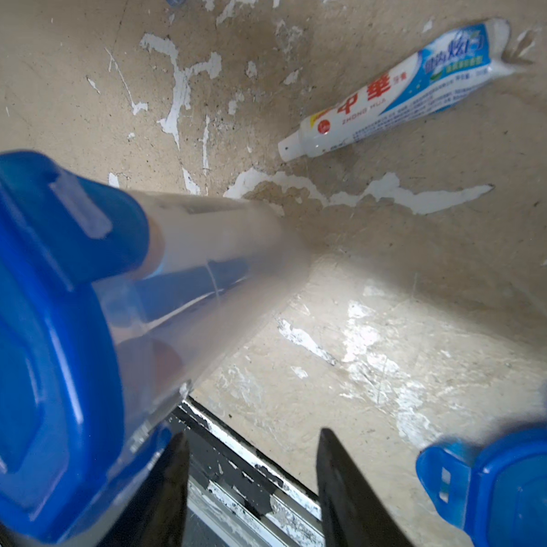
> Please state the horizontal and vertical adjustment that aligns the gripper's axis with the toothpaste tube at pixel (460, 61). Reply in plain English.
Go 8.3 centimeters right and 10.3 centimeters up.
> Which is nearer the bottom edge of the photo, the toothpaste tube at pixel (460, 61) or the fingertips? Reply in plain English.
The fingertips are closer to the bottom edge than the toothpaste tube at pixel (460, 61).
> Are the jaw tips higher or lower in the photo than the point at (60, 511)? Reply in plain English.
The jaw tips are higher in the photo.
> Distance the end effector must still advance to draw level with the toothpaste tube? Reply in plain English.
8.4 centimeters ahead.
